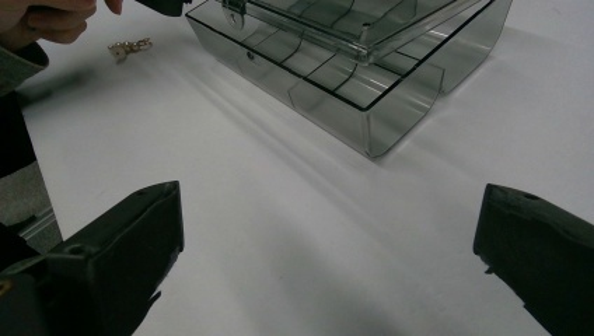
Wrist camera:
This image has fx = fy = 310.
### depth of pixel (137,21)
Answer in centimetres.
It's 36.2 cm away.

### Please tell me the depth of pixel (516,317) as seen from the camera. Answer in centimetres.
Approximately 11.5 cm.

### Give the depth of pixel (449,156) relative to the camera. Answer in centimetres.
About 16.1 cm.

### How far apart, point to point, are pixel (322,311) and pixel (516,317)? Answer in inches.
I get 2.9 in.

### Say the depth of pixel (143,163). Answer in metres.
Estimated at 0.216 m.

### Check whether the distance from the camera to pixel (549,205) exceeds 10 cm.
nope

